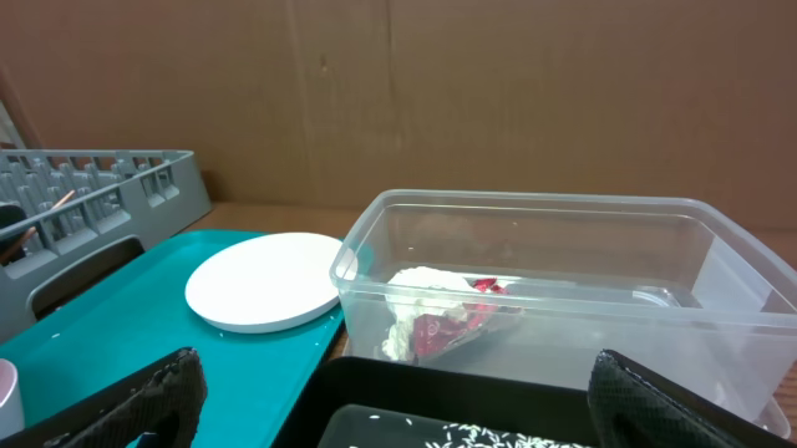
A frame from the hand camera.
Q: Along the approach axis only, how far from the fingertips to the white plate seen at (262, 290)? In cm, please.
A: 30.3
Q: Give the straight-line distance between the teal tray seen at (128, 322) and the tool tip. In cm, please.
A: 43.0
Q: Exercise: find the lateral displacement from the fingertips to the white plate seen at (262, 290). In cm, please. Use signs: + is right.
A: -14.9
